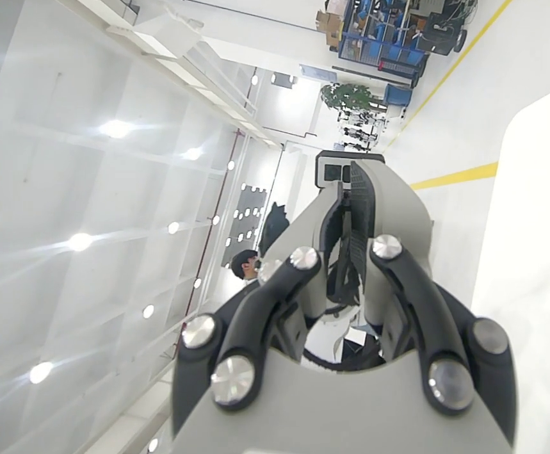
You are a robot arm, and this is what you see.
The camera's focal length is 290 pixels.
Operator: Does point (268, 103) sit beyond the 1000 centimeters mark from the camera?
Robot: No
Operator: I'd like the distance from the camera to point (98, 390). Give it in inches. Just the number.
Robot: 252.0
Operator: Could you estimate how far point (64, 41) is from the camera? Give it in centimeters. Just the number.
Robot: 435.1
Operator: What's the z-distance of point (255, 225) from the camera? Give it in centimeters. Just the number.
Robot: 822.8
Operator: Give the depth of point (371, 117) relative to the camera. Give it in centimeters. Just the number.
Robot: 621.4
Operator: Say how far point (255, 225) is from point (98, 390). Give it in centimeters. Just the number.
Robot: 415.3
